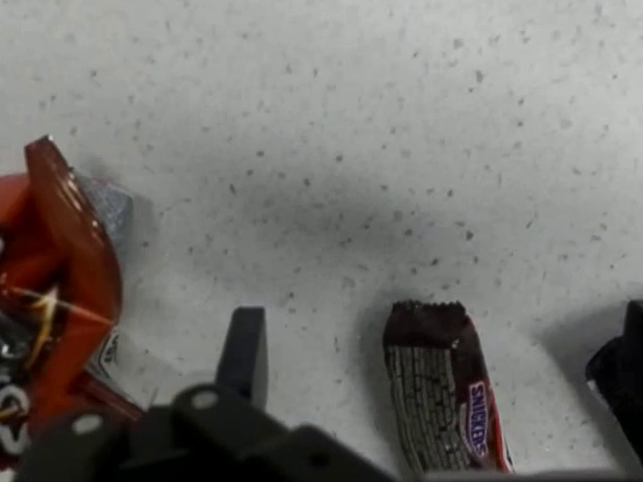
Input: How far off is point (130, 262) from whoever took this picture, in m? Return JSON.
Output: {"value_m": 0.239}
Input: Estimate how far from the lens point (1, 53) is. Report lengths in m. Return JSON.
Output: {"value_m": 0.225}
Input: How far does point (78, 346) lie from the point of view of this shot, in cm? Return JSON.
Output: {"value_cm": 18.1}
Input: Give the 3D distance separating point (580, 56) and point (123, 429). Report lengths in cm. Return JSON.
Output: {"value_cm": 17.1}
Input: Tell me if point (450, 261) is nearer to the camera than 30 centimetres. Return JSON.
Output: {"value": true}
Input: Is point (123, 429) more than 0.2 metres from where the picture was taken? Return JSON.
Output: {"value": false}
